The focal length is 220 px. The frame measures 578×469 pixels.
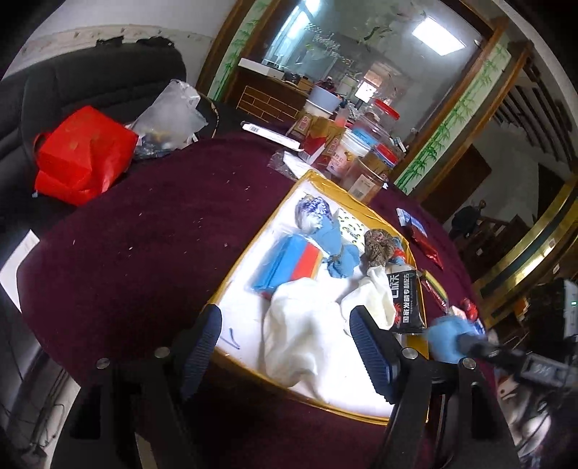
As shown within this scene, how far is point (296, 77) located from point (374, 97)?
527 mm

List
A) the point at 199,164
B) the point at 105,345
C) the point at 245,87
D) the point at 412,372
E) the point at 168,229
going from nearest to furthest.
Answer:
the point at 412,372, the point at 105,345, the point at 168,229, the point at 199,164, the point at 245,87

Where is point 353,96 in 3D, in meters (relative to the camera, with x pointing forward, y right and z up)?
(1.118, 0.433, 0.962)

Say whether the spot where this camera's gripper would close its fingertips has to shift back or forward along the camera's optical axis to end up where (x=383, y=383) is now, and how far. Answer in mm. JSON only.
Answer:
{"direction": "back", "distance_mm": 64}

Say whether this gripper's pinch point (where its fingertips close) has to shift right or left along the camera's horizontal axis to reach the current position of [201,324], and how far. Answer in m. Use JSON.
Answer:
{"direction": "left", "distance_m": 0.037}

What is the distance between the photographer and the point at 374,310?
0.22 m

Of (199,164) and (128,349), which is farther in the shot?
(199,164)

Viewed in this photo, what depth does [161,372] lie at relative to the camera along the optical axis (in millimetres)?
59

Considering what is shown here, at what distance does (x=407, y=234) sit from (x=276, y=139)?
398 mm

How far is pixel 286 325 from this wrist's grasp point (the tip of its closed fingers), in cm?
2.8

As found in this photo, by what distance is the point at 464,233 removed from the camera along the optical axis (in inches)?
100.07

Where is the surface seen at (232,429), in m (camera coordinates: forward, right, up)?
(0.113, -0.037, -0.126)

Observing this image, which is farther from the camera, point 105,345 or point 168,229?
point 168,229

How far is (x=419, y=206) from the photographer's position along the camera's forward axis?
0.80 metres

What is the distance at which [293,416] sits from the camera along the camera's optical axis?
13.9cm

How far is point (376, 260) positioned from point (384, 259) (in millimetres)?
17

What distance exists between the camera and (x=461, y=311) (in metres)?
0.36

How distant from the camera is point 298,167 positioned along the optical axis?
0.43 metres

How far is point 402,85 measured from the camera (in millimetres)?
971

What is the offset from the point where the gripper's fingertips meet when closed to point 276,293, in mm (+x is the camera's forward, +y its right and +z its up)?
(36, -6, 0)

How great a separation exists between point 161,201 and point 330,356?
8.94 inches

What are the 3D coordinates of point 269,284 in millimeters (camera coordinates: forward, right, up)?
(190, -14, -32)

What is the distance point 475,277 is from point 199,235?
3497mm

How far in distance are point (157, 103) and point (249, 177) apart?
2.285 feet

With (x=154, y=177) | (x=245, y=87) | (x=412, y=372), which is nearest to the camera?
(x=412, y=372)

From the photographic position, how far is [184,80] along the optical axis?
3.209ft
